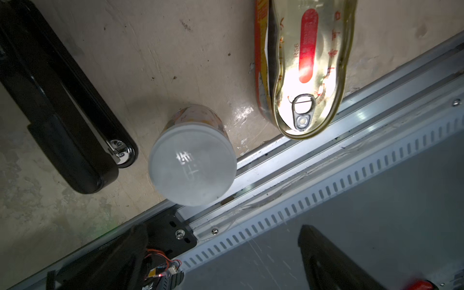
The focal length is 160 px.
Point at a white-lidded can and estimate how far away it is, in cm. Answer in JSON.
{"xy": [192, 162], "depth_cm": 11.6}
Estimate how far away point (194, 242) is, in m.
0.230
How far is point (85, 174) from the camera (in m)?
0.128
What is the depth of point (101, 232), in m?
0.220
